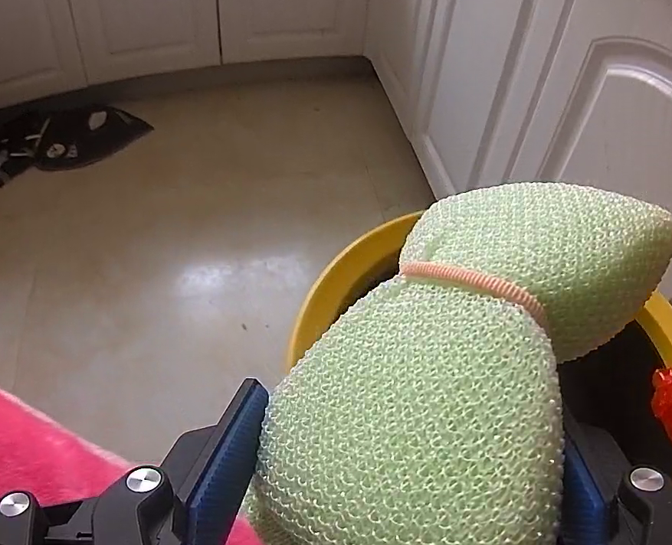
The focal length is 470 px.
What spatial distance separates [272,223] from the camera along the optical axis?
3.316 ft

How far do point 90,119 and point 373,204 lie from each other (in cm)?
88.1

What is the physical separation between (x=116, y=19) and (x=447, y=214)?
130.2 centimetres

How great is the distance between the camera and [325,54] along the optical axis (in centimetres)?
128.5

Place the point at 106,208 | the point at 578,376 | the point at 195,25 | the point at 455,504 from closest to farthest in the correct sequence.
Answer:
the point at 455,504 < the point at 578,376 < the point at 106,208 < the point at 195,25

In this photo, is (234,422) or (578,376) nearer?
(234,422)

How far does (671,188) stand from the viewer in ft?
1.07

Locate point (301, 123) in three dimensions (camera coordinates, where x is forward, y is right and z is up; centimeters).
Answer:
(123.4, -9.8, 40.1)

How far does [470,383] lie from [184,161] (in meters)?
1.17

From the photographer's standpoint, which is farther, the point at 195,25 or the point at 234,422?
the point at 195,25

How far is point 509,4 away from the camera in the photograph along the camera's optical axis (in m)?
0.54

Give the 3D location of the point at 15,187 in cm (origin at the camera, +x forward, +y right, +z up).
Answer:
(106.0, -88.3, 22.7)

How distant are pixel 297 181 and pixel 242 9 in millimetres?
527

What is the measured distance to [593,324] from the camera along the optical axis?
0.10 m

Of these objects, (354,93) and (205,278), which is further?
(354,93)

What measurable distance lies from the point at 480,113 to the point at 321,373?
0.67 metres

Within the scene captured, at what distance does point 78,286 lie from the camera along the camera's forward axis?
88.4 cm

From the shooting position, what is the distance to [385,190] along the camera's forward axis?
3.543 ft

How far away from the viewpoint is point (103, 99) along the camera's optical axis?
1244mm

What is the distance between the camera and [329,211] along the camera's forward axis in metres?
1.04

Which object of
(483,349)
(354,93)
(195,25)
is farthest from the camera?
(354,93)

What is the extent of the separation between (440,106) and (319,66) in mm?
620

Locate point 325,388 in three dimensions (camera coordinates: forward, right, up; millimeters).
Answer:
(99, -3, -25)
